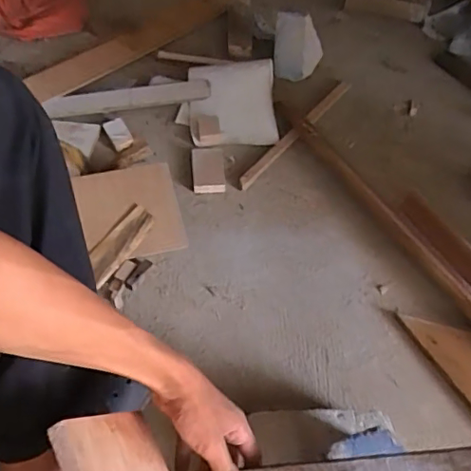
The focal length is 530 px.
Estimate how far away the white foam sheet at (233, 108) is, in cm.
105.3
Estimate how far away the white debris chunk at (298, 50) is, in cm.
110.9
